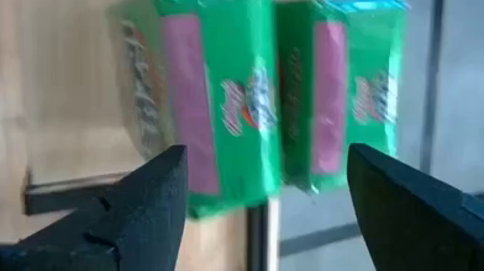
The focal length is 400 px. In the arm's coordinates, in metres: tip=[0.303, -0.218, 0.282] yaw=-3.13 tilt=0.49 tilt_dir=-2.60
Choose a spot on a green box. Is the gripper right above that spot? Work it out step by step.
Green box: at (201, 104)
Spot straight below the gripper: (248, 146)
Offset right in the picture ≈ -0.014 m
Offset up in the picture ≈ 0.014 m
Picture right, in the arm's axes = (cos(yaw), sin(yaw)) = (cos(-3.13), sin(-3.13)) = (-1.000, -0.012)
Picture up, in the arm's axes = (-sin(yaw), cos(yaw)) = (0.012, -1.000)
Move = offset right * picture right + offset up * picture up = -0.014 * (-1.000, -0.012) + 0.014 * (0.012, -1.000) = (0.014, -0.014) m
New position = tip + move = (0.303, -0.218) + (0.014, -0.014) = (0.317, -0.232) m
Length of the move = sqrt(0.014^2 + (-0.014)^2) = 0.01980 m
Lined up (within 0.02 m)? 0.01980 < 0.02, so yes
